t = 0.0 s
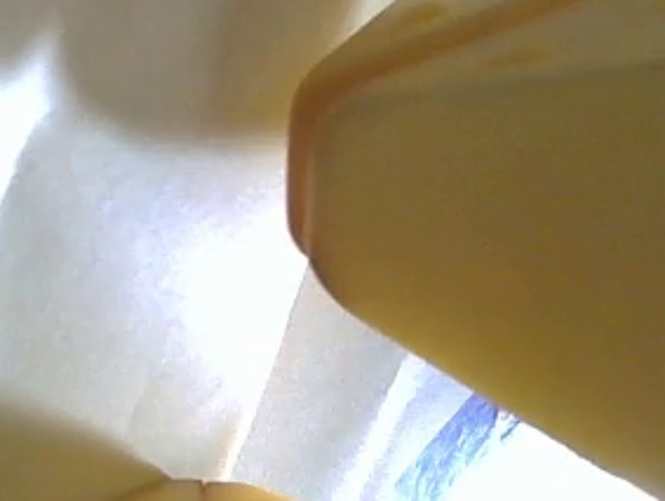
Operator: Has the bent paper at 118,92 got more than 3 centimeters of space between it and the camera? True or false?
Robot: True
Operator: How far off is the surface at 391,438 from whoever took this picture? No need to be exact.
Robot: Roughly 13 centimeters.
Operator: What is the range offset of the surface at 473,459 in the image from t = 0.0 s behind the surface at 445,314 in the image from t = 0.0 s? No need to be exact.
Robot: 9 centimeters behind.
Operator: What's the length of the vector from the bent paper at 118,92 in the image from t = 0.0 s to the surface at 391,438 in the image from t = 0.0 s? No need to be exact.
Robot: That's roughly 7 centimeters.
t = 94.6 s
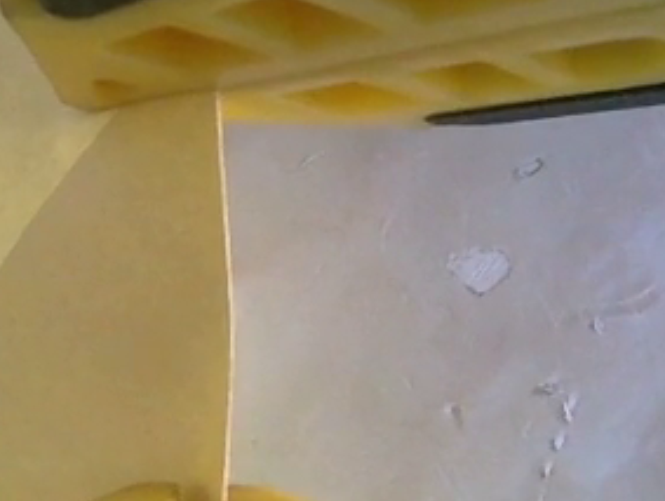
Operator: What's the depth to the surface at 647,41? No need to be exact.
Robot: I'd estimate 7 centimeters.
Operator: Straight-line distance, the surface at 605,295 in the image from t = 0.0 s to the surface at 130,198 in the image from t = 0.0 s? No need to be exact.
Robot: Looks like 4 centimeters.
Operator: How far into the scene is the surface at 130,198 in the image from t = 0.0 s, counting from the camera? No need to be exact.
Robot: About 8 centimeters from the camera.
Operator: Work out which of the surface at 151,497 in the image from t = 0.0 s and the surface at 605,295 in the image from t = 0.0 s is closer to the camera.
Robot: The surface at 605,295 in the image from t = 0.0 s, it seems.
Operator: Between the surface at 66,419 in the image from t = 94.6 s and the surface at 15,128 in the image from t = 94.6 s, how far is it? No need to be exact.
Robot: Close to 4 centimeters.
